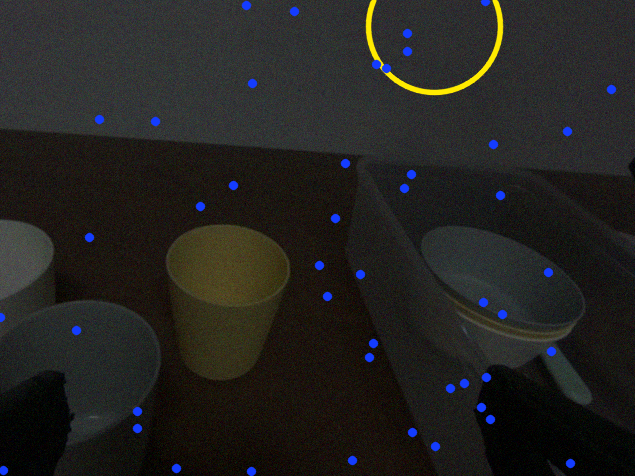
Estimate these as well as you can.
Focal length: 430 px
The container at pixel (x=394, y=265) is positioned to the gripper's right.
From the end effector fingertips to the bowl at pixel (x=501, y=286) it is thirty-four centimetres.
